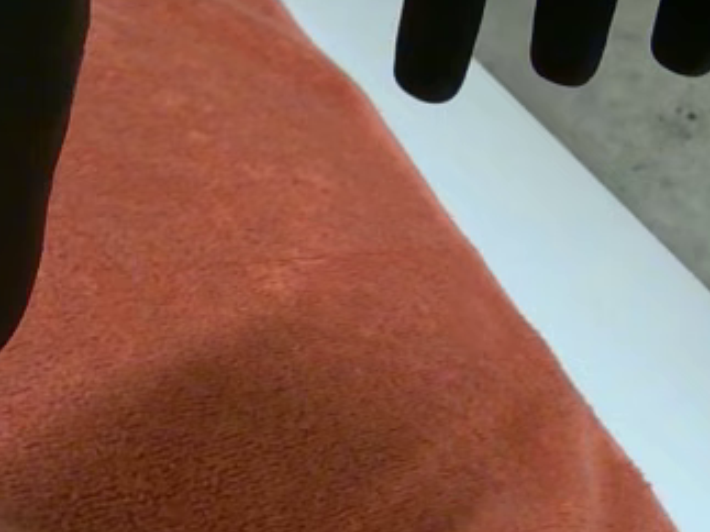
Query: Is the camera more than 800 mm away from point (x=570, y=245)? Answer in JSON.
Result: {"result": false}
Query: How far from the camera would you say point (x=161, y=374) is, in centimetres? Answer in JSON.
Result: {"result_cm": 25.1}
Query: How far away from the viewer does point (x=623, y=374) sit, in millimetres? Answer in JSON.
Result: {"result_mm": 420}
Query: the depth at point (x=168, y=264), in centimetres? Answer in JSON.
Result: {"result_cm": 28.6}
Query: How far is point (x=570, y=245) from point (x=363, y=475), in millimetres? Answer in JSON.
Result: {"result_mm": 274}
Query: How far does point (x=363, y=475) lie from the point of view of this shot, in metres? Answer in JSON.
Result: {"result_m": 0.263}
